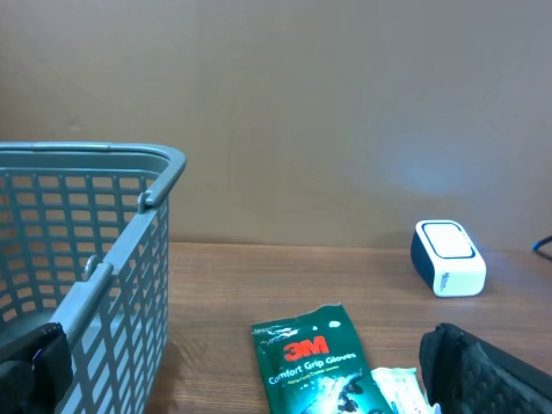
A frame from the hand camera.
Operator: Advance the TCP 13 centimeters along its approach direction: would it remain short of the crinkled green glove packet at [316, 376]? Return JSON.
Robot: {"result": true}
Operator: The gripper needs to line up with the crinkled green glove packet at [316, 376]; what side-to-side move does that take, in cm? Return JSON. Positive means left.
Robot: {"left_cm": -7.7}
